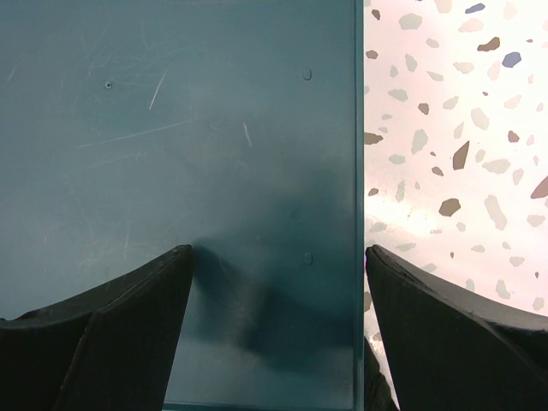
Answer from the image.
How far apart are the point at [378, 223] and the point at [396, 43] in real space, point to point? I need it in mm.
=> roughly 158 mm
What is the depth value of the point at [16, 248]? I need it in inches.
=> roughly 6.4 in
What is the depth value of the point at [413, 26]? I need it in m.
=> roughly 0.290 m
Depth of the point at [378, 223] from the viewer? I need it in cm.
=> roughly 29.9 cm
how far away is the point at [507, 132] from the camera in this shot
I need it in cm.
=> roughly 28.5 cm
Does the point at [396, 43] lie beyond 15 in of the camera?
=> nope
